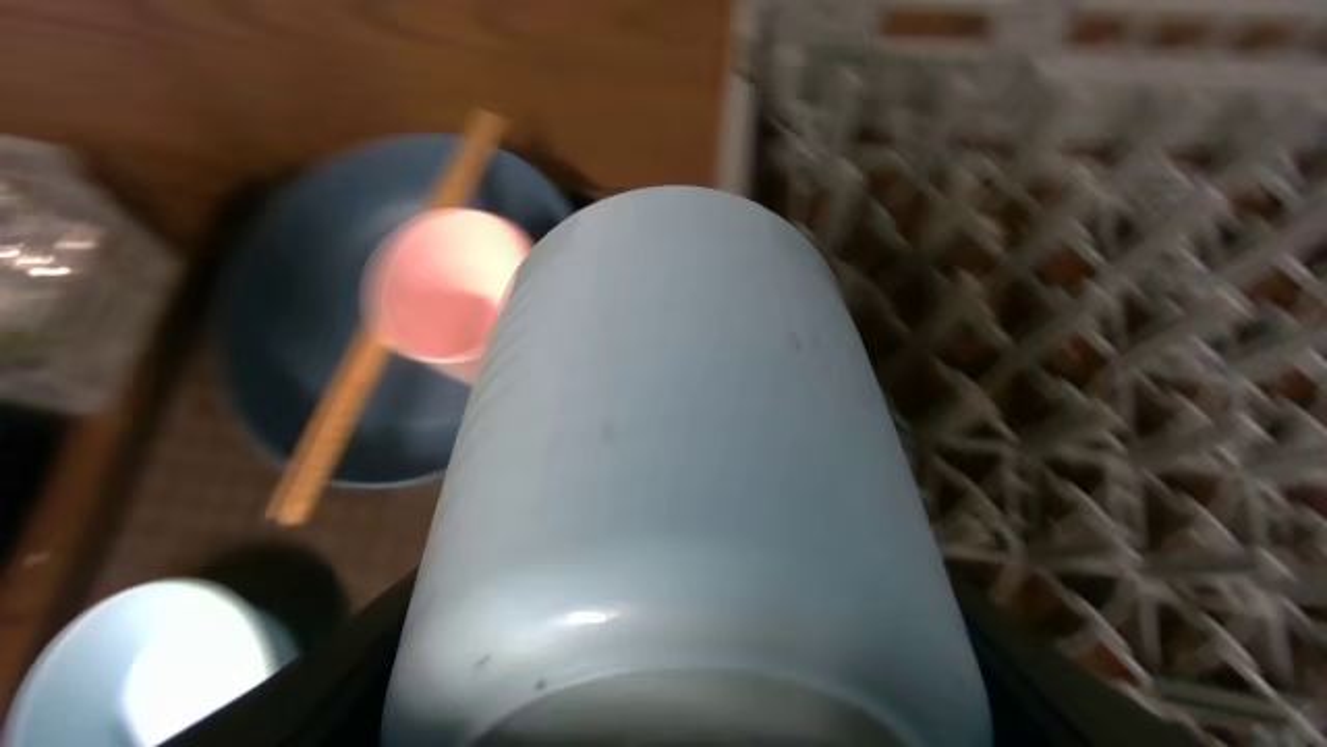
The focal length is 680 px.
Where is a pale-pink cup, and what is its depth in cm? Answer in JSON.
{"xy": [440, 270], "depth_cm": 32.5}
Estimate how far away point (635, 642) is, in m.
0.058
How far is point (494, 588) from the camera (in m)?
0.063
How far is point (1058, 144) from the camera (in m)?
0.376
